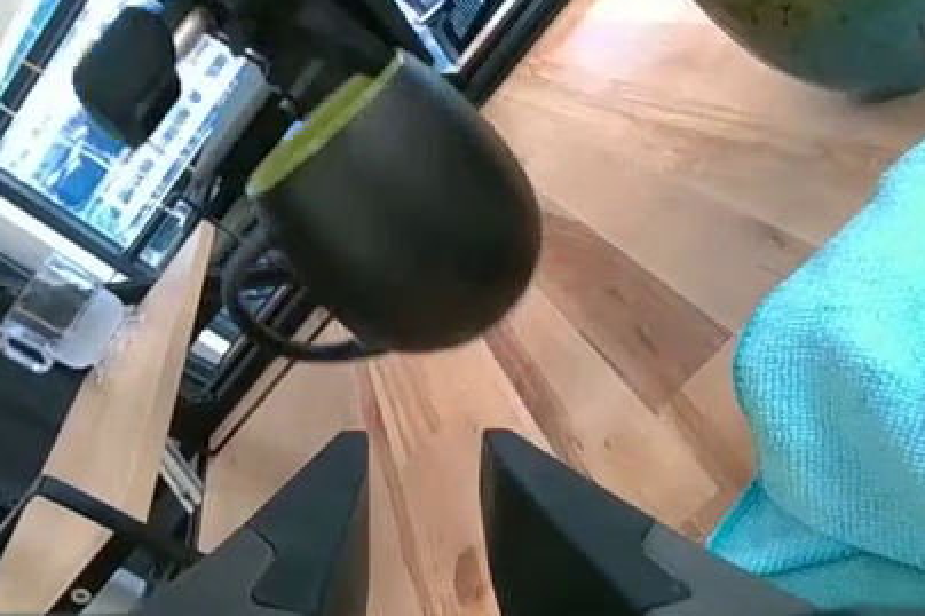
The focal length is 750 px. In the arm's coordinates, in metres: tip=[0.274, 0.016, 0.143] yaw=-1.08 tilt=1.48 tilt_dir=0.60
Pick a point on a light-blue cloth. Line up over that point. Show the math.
Light-blue cloth: at (910, 346)
Going straight down, the gripper lands: below the image
Gap right in the image ≈ 0.064 m
Gap up in the image ≈ 0.066 m
Image right, in the arm's axes = (cos(yaw), sin(yaw)) = (cos(-1.08), sin(-1.08)) = (0.471, -0.882)
Image up, in the arm's axes = (-sin(yaw), cos(yaw)) = (0.882, 0.471)
Move = gap right × image right + gap up × image up = 0.064 × (0.471, -0.882) + 0.066 × (0.882, 0.471) = (0.088, -0.025) m
New position = tip + move = (0.274, 0.016) + (0.088, -0.025) = (0.362, -0.009) m
Distance to move = √(0.088² + (-0.025)²) = 0.091 m
Lined up to begin with (within 0.02 m)? 0.091 ≥ 0.02, so no
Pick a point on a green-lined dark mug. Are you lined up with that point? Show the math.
Green-lined dark mug: at (390, 193)
Going straight down, the gripper lands: below the image
Gap right in the image ≈ -0.014 m
Gap up in the image ≈ 0.184 m
Image right, in the arm's axes = (cos(yaw), sin(yaw)) = (cos(-1.08), sin(-1.08)) = (0.471, -0.882)
Image up, in the arm's axes = (-sin(yaw), cos(yaw)) = (0.882, 0.471)
Move = gap right × image right + gap up × image up = -0.014 × (0.471, -0.882) + 0.184 × (0.882, 0.471) = (0.156, 0.099) m
New position = tip + move = (0.274, 0.016) + (0.156, 0.099) = (0.430, 0.115) m
Distance to move = √(0.156² + 0.099²) = 0.185 m
Lined up (within 0.02 m)? 0.185 ≥ 0.02, so no
